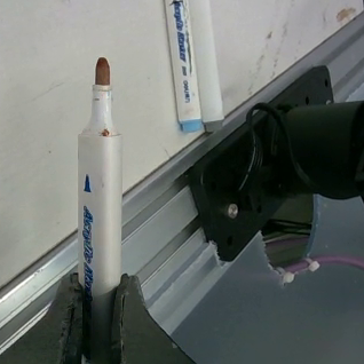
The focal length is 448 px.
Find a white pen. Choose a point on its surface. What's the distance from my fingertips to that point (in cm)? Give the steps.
Where the fingertips would meet: pixel (111, 288), depth ≈ 14.8 cm
White pen: pixel (100, 199), depth ≈ 11.8 cm
Ahead = object depth − fingertip depth = 11.8 − 14.8 = -3.0 cm
Right of the fingertips ≈ -0.1 cm
Down from the fingertips ≈ -2.8 cm
Distance = √(ahead² + right² + down²) = √((-3.0)² + (-0.1)² + (-2.8)²) = 4.1 cm
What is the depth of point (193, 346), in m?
0.283
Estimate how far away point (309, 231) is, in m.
0.390
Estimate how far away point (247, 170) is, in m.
0.295
